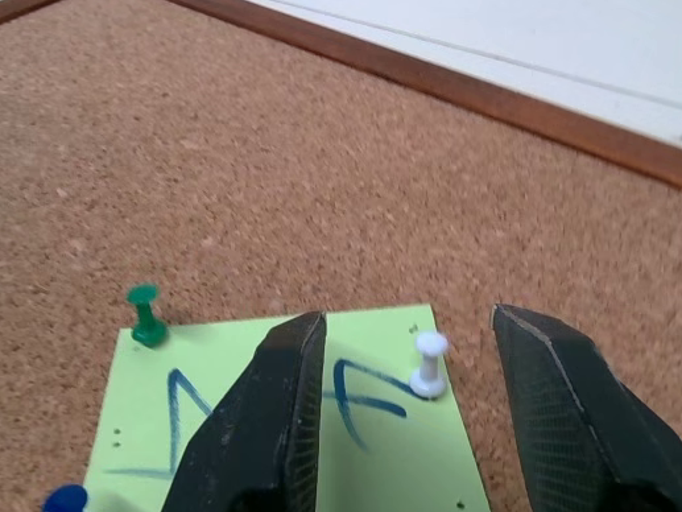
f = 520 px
1. Looking at this photo, what's the depth of the white pin near (x=429, y=363), in cm?
around 10.5 centimetres
2. From where this photo was taken, how far away is the spot at (x=174, y=461), in cm?
around 10.3 centimetres
3. How far does the spot at (x=50, y=449) lie from the point of view of this shot, in cm?
around 10.7 centimetres
4. Ranking the spot at (x=302, y=73) and the spot at (x=395, y=157) by distance from the camera, which comes out farther?
the spot at (x=302, y=73)
5. How far is the spot at (x=417, y=145) from me, looking through this camera, in cm?
around 16.8 centimetres
